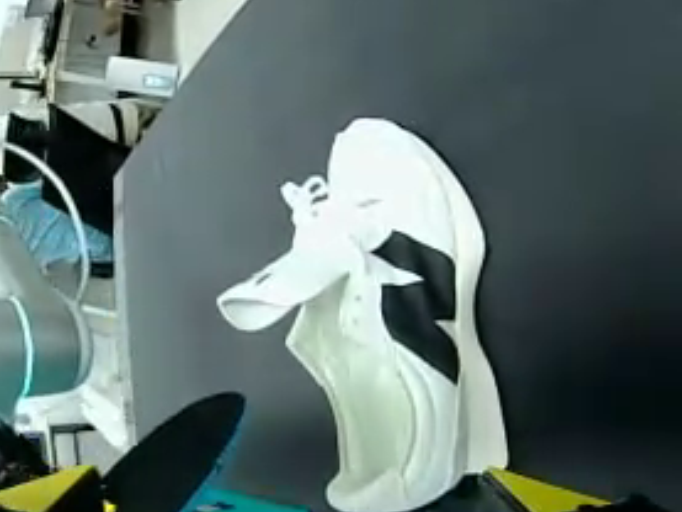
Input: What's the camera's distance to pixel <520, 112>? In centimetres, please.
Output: ~34.2 cm.
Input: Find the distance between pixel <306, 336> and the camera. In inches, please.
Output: ~13.2 in.
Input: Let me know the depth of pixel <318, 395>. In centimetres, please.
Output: ~49.8 cm.
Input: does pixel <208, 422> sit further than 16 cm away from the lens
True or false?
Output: True.
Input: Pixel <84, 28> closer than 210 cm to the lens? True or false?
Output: False.
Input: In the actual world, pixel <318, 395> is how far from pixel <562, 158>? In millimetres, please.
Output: ~318 mm.
